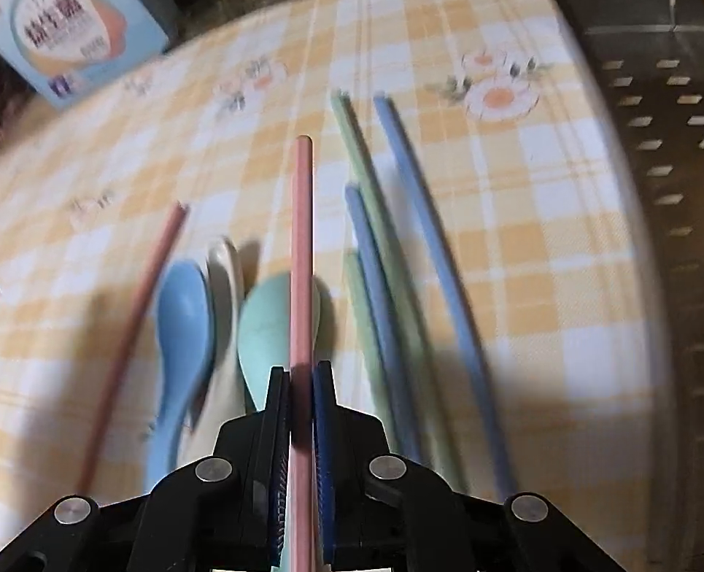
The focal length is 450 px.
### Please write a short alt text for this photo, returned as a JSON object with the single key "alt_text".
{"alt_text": "A black gripper with a pink chopstick between its jaws, above a checked tablecloth with colorful spoons and chopsticks."}

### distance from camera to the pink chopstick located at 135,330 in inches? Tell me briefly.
The pink chopstick located at 135,330 sits about 8.8 inches away.

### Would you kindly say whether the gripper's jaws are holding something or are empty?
Holding something

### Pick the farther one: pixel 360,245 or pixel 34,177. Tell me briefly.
Pixel 34,177 is further.

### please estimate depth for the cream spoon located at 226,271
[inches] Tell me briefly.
8.0 inches.

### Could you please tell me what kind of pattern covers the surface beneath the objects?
Yellow and white checks with flowers

